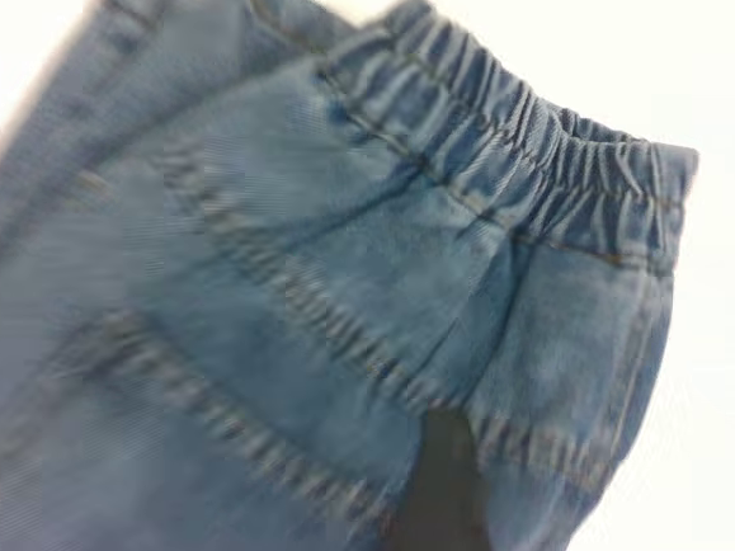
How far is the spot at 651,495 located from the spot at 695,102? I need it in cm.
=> 16.5 centimeters
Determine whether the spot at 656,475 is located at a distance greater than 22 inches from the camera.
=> no
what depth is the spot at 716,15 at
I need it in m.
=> 0.347 meters
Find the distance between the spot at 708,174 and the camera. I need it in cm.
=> 31.9 centimeters
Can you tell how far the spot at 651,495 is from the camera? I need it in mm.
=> 273 millimeters
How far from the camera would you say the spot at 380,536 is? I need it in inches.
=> 9.4 inches
